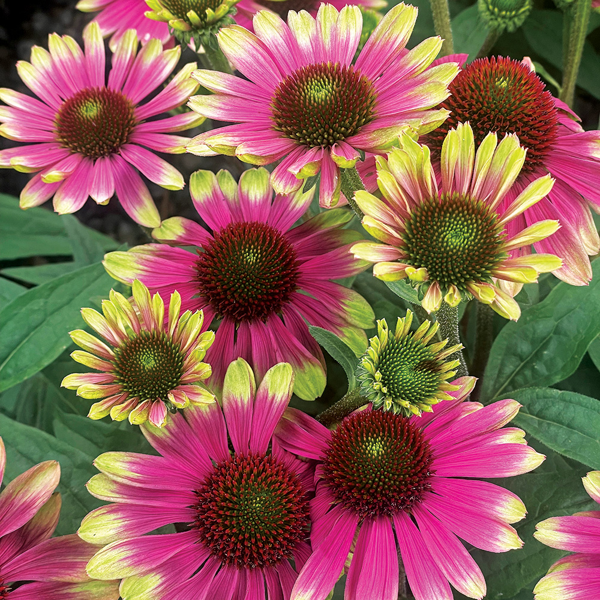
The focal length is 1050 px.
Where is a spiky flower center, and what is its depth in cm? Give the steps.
Location: (501, 108)
Opposite edges: (450, 91), (557, 123)
Size in pixels = √((557 - 450)² + (123 - 91)²) = 112 px
Real size ≈ 3.5 cm
Depth = focal length · real size / size in pixels = 1050 · 3.5 / 112 = 32.8 cm
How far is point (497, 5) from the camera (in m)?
0.396
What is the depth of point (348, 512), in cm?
30.3
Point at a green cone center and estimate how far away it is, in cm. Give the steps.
Location: (252, 511)
Opposite edges: (236, 453), (267, 566)
Size in pixels = √((267 - 236)² + (566 - 453)²) = 117 px
Real size ≈ 3.4 cm
Depth = focal length · real size / size in pixels = 1050 · 3.4 / 117 = 30.5 cm
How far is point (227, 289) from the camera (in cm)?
33.7
